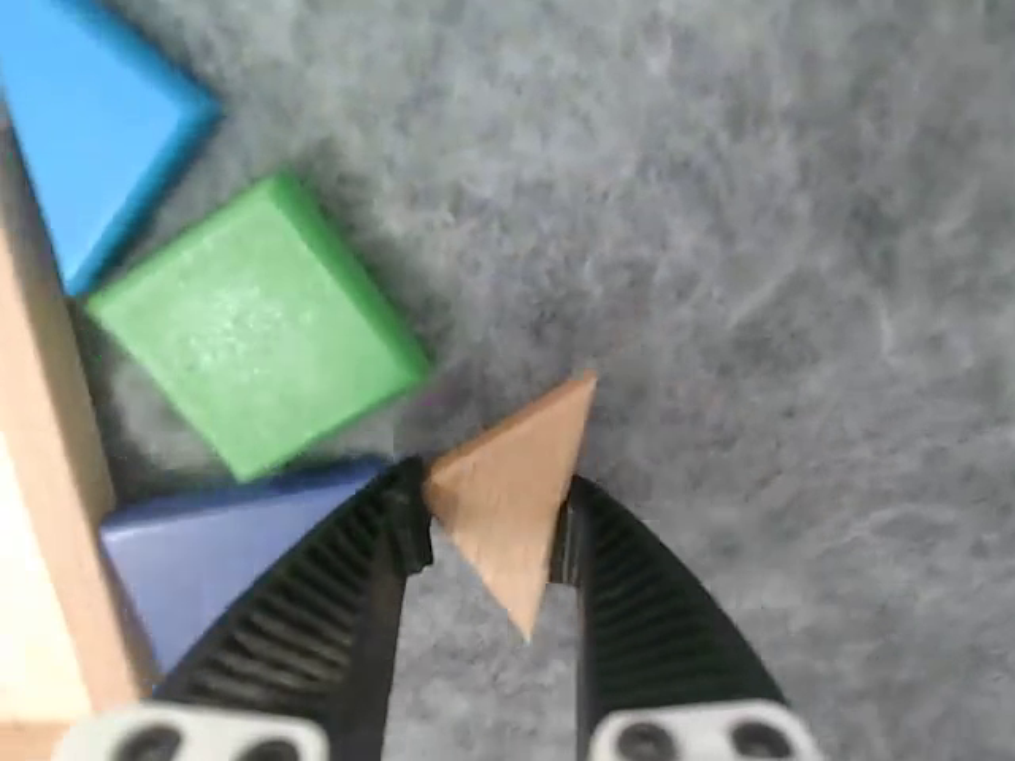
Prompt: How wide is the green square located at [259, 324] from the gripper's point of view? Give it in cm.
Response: Approx. 3.6 centimetres

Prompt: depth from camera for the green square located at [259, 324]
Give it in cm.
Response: Approx. 10.7 centimetres

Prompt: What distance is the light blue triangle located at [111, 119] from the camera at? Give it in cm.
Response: Approx. 9.7 centimetres

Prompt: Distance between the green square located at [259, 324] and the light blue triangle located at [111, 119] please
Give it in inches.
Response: Approx. 1.3 inches

